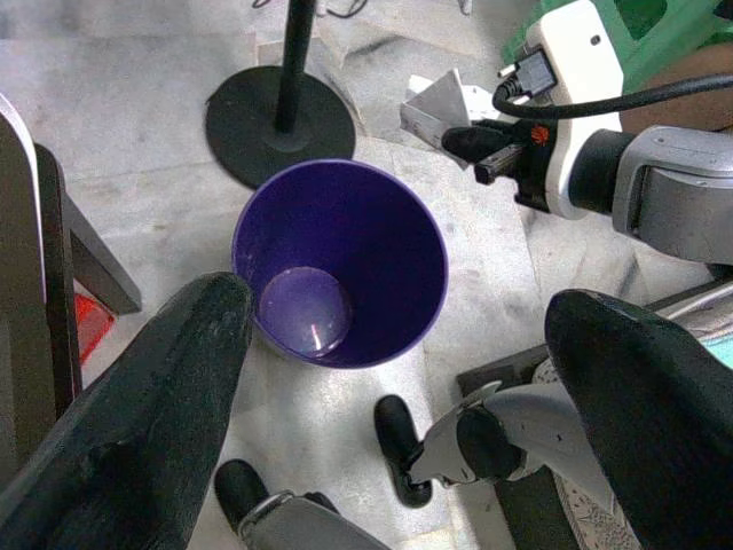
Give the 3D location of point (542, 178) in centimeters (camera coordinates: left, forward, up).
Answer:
(-9.8, 26.9, 5.6)

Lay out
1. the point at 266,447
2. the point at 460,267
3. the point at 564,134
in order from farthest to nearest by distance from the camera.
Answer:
the point at 460,267 → the point at 266,447 → the point at 564,134

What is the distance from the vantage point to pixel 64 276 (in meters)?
0.35

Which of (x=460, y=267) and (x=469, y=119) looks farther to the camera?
(x=460, y=267)

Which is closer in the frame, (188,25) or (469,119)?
(469,119)

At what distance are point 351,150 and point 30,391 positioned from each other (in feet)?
2.45

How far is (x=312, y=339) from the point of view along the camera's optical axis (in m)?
0.79

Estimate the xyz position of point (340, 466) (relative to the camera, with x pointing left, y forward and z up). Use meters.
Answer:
(0.051, 0.754, -0.312)

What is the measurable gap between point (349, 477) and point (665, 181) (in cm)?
67.7

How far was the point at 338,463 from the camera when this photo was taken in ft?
2.48

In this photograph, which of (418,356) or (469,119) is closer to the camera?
(469,119)

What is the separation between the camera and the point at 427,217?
0.61 meters

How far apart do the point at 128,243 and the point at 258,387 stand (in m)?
0.32

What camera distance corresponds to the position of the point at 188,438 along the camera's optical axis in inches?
2.76

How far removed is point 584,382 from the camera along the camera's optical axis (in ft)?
0.29

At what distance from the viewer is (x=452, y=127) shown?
0.31m

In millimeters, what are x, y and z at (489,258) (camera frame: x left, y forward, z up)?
(-242, 958, 34)

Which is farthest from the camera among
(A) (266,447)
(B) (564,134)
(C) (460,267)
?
(C) (460,267)

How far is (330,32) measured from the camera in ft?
3.23

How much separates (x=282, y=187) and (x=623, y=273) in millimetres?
858

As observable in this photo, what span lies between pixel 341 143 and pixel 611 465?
0.88 m

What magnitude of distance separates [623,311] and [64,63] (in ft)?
3.29

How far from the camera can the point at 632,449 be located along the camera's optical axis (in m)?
0.07
